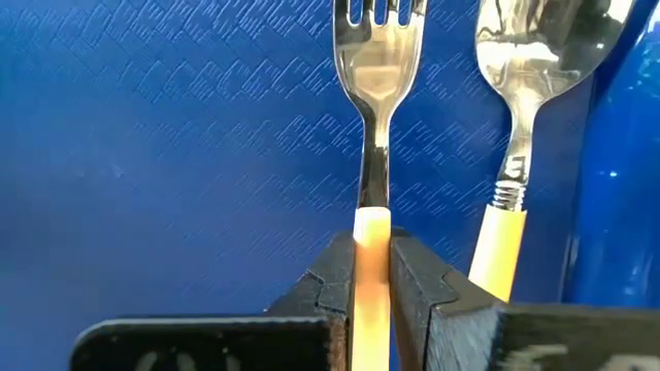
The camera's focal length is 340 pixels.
Tell me the distance from the viewpoint to pixel x=106, y=235. Give it in cm. Just the number.
Answer: 16.5
Checking: how far is pixel x=28, y=315 from pixel x=351, y=108 (cm)? Just the number.
Answer: 21.5
Need to know if pixel x=205, y=128 is further from the camera than pixel x=28, y=315. Answer yes or no.
Answer: No.
What's the depth to pixel x=215, y=232 (cm)? Just the number.
Answer: 15.3
